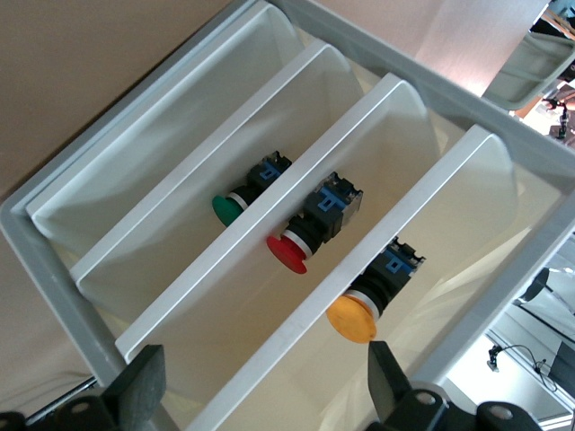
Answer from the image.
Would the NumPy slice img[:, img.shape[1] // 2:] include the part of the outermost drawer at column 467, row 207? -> yes
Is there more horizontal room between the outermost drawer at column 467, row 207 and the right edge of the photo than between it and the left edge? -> no
